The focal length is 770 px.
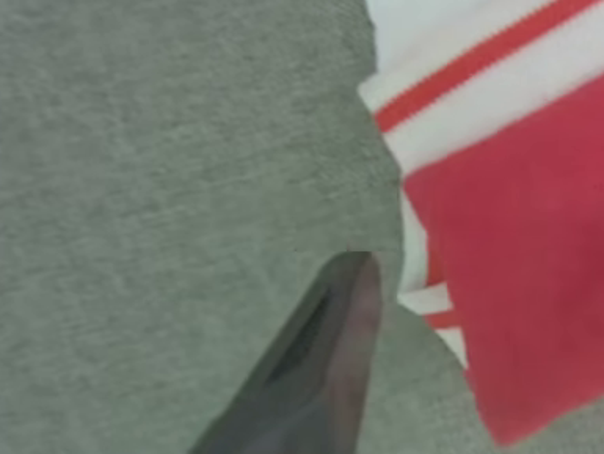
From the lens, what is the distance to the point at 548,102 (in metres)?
0.126

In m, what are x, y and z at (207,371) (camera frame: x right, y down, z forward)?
(-0.016, 0.027, 0.159)

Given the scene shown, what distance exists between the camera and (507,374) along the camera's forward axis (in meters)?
0.141

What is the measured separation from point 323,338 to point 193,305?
6.7cm

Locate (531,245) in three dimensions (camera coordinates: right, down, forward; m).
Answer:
(0.039, 0.004, 0.133)

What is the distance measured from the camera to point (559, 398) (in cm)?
14.1

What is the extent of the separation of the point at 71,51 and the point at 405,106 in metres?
0.058

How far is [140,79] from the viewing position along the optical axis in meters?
0.145

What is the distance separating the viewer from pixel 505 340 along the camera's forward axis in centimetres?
13.9

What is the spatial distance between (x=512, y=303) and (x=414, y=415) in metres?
0.037

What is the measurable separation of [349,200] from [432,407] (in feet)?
0.156

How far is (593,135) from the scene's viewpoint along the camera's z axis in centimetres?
12.6

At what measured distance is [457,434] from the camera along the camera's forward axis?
0.160 m

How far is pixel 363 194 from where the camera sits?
0.143 meters

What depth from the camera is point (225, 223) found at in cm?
15.0

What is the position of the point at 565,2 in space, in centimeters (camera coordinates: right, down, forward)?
(4.2, -3.7, 12.0)

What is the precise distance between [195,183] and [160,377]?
0.039 meters
